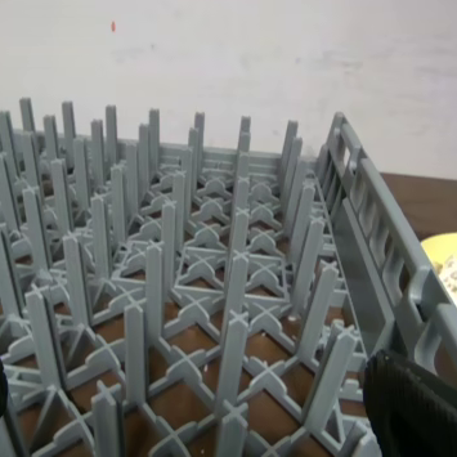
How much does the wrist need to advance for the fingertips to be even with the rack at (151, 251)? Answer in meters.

Approx. 0.15 meters.

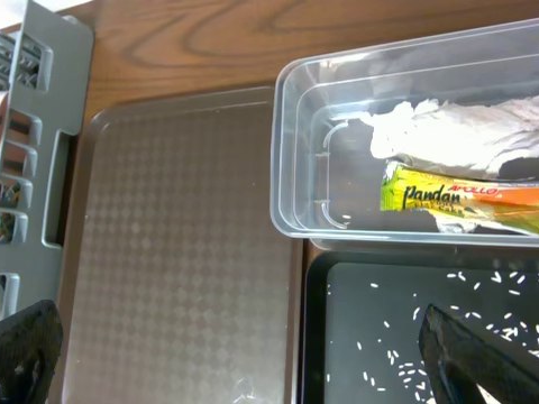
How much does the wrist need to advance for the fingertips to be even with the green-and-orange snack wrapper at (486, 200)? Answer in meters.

Approx. 0.18 meters.

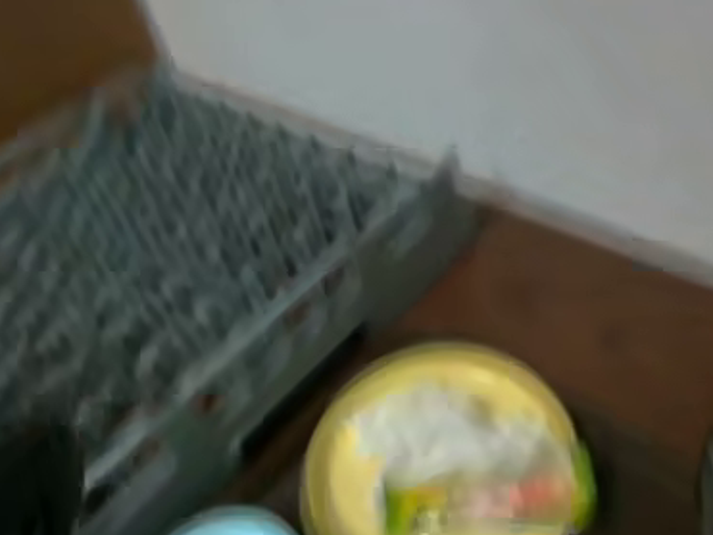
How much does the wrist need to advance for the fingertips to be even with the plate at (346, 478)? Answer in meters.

Approx. 0.27 meters.

